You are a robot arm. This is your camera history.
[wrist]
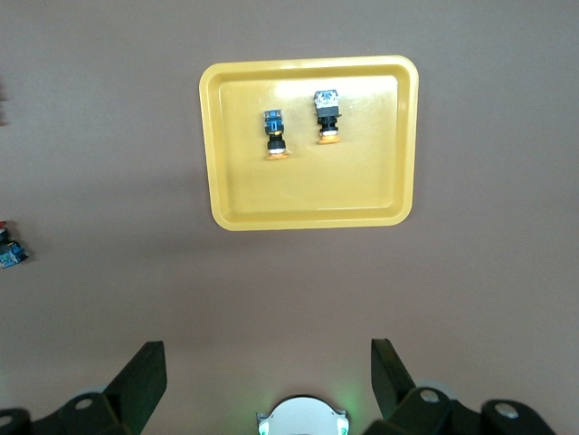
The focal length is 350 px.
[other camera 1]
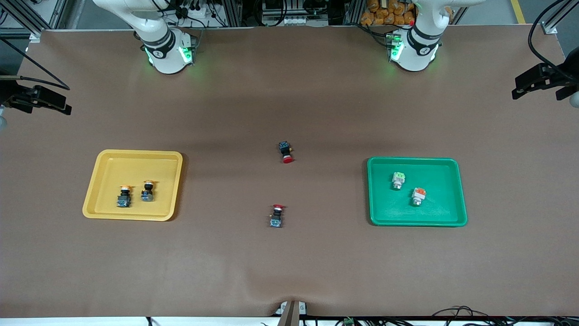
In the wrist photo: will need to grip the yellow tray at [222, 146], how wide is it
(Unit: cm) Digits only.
33.5
